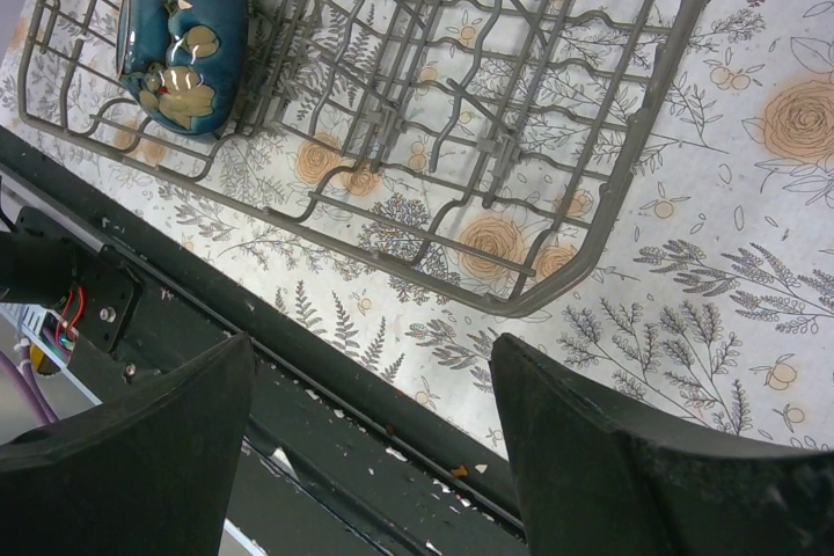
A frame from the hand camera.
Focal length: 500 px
[INFO] claw tip to the flower at <811, 118> distance: 0.26 m.
